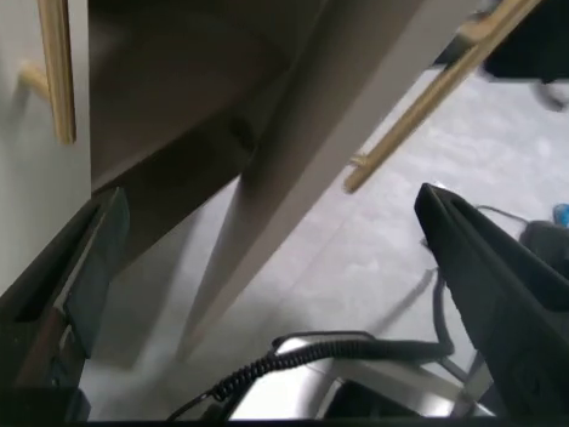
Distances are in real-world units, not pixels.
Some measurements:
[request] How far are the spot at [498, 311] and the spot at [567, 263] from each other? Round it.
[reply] 44 cm.
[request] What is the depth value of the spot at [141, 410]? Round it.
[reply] 62 cm.
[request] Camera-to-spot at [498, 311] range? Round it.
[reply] 10 cm.
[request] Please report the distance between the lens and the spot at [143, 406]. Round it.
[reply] 62 cm.
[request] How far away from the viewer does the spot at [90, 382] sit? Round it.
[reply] 60 cm.
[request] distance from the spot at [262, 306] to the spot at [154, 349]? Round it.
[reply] 24 cm.
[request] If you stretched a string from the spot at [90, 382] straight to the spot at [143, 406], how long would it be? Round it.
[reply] 10 cm.
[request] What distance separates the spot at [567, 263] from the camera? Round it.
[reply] 45 cm.
